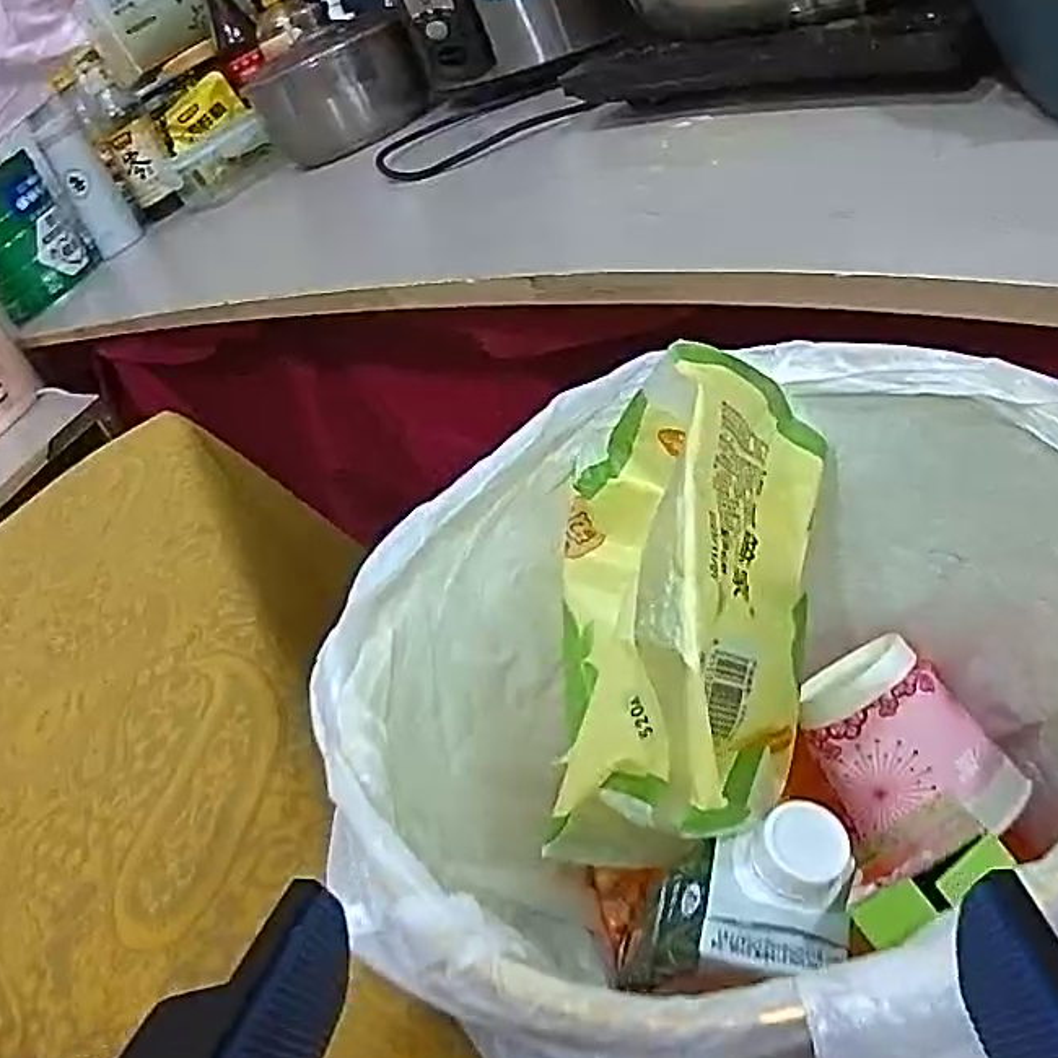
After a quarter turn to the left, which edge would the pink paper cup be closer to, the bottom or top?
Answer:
Top.
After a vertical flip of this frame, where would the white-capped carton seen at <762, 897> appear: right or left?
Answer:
Right.
